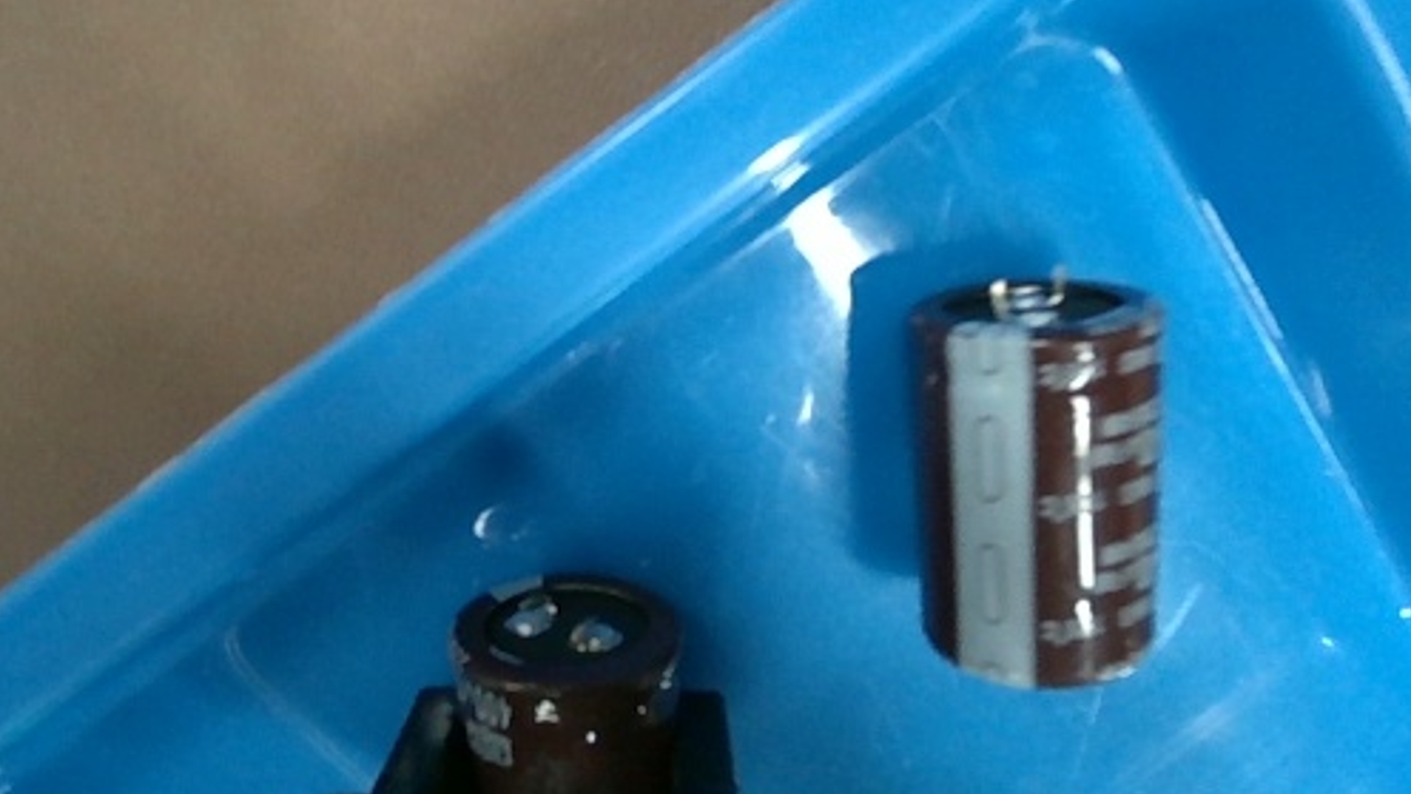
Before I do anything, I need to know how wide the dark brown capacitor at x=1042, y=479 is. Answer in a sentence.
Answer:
My estimate is 1.0 inches.
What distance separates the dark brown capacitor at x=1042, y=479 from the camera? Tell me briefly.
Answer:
Looks like 4.8 inches.
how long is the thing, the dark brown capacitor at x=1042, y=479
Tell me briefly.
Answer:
1.9 inches end to end.
